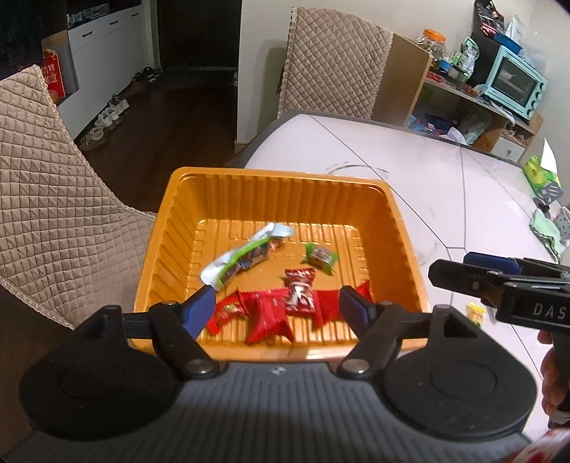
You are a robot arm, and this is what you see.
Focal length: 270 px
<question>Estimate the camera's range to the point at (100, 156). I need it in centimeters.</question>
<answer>151.2</answer>
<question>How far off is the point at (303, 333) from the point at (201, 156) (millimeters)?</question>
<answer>1503</answer>
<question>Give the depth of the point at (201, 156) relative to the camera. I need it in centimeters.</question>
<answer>157.0</answer>
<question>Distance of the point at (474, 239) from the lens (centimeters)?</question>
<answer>37.7</answer>
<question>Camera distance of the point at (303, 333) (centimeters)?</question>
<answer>26.1</answer>
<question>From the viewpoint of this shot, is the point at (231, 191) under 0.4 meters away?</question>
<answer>Yes</answer>
